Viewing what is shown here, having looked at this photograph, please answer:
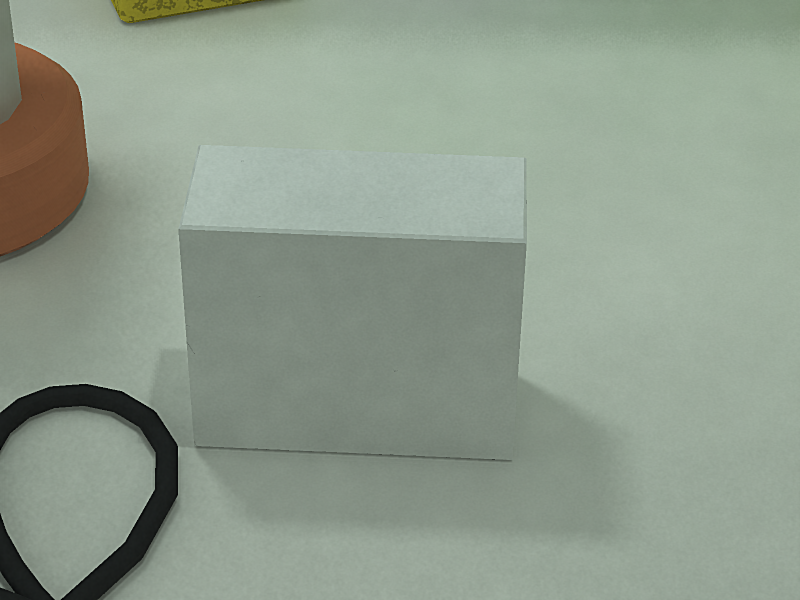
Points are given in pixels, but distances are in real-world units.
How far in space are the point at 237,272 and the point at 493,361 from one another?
7.0 centimetres

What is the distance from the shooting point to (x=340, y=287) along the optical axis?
48.6 cm

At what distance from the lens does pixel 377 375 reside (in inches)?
19.83

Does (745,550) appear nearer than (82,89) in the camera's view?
Yes

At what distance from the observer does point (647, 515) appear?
0.505 meters

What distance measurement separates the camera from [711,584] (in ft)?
1.594

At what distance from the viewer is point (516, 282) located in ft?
1.582

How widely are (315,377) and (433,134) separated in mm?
163

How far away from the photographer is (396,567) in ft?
1.605

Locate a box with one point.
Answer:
(354,300)

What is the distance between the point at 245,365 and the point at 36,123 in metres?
0.128

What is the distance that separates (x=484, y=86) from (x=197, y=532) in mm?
233

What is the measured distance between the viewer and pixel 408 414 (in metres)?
0.512

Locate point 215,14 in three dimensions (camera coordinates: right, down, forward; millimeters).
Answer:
(-68, -105, 706)

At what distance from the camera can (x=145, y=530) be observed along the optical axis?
49.0cm

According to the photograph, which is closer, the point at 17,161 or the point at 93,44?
the point at 17,161

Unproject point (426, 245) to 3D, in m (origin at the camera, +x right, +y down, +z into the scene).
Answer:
(0.007, -0.014, 0.477)
